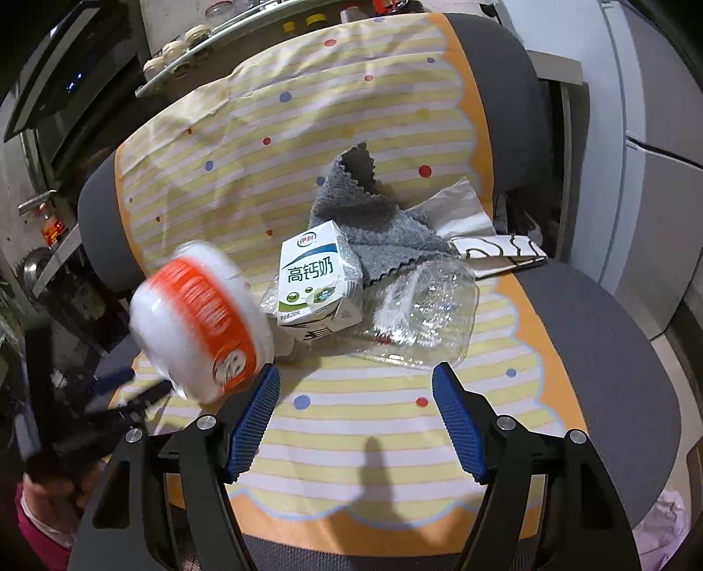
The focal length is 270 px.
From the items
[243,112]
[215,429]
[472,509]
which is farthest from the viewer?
[243,112]

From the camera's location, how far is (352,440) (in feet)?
0.616

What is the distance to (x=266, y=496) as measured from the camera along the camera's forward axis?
0.157m

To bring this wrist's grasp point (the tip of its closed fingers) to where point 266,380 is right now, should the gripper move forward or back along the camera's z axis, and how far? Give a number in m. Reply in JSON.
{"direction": "back", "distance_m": 0.029}

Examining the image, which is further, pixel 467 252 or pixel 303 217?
pixel 303 217

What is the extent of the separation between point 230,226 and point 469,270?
1.032 feet

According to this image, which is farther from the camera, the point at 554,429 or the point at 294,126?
the point at 294,126

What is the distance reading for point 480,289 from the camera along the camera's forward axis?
0.285 metres

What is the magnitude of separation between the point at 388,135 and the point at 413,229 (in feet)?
0.375

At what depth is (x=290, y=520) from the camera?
0.462ft

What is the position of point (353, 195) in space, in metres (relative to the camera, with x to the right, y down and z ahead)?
(0.000, -0.111, 0.275)

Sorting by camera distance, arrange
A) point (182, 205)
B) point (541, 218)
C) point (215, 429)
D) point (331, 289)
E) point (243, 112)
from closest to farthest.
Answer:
1. point (215, 429)
2. point (331, 289)
3. point (243, 112)
4. point (182, 205)
5. point (541, 218)

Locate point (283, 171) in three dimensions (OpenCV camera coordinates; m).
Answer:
(-0.085, -0.154, 0.294)

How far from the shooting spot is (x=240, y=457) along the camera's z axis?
67 mm

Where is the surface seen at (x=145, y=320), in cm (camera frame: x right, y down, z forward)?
(-15.3, 1.6, 15.6)

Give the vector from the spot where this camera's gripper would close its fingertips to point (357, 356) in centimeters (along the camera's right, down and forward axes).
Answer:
(0.2, 1.8, 12.6)

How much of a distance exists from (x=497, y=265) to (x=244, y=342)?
0.277m

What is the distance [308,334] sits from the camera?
0.233 m

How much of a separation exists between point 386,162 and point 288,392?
26.8 cm

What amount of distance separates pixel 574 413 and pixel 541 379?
44 mm

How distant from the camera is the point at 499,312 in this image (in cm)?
25.0

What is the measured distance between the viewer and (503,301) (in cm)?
25.8

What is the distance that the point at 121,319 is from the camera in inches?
45.87

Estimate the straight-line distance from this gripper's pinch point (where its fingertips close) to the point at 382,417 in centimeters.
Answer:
9.2

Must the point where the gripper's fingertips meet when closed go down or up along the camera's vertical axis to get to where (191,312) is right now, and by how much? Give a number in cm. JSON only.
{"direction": "up", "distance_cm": 2.7}

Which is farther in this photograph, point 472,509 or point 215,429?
point 472,509

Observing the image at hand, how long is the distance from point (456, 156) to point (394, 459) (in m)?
0.315
